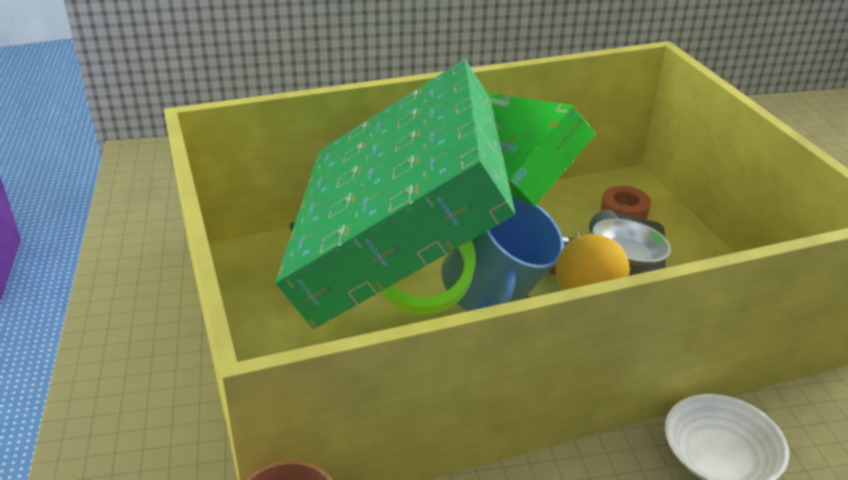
**What is the Euclidean distance between the surface at (323, 275) and the bowl @ (635, 240)?**
Looks like 35.7 cm.

**If I'm looking through this camera, how far away is the surface at (63, 422)?**
Roughly 75.5 cm.

**From where this photo was taken, how far away is the mug @ (502, 269)?**
77.2 cm from the camera.

**closer one? the box @ (396, 196) / the bowl @ (635, 240)**
The box is nearer.

**From this vantage point, how far off is the surface at (660, 71)?**
104.5 cm.

**How much distance separates the camera from the surface at (541, 382)?**
Depth: 68.7 cm.

**whats closer to the camera the surface at (676, 41) or the surface at (323, 275)**
The surface at (323, 275) is closer to the camera.

